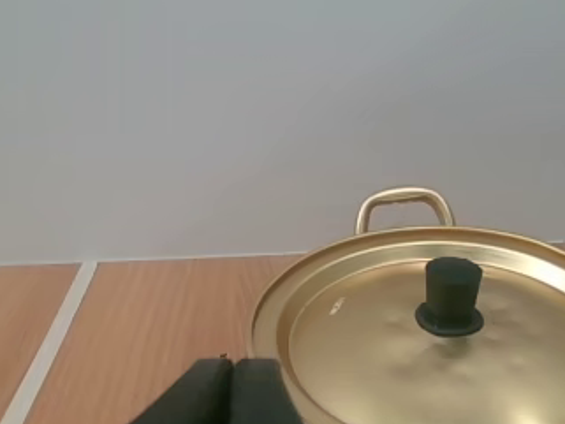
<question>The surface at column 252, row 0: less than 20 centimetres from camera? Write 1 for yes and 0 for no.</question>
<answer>0</answer>
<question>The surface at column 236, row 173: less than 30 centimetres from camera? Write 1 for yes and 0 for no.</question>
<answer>0</answer>
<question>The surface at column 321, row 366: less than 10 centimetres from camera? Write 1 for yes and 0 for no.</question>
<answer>0</answer>
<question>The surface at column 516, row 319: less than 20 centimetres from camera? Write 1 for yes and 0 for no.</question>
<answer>0</answer>
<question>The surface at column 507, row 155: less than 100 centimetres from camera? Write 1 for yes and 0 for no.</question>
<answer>1</answer>
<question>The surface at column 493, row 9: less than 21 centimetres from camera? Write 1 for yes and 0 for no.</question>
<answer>0</answer>
